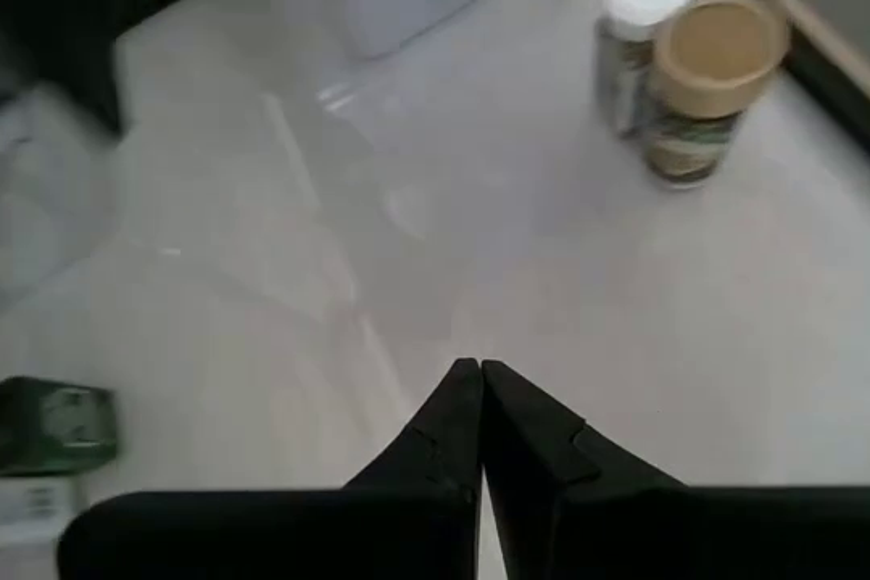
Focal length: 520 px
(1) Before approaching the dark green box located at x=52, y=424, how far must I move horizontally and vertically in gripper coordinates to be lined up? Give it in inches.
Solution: It's 10.5 inches left and 5.9 inches down.
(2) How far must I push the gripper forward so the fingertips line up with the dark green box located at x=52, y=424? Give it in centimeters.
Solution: The dark green box located at x=52, y=424: 19.8 centimeters.
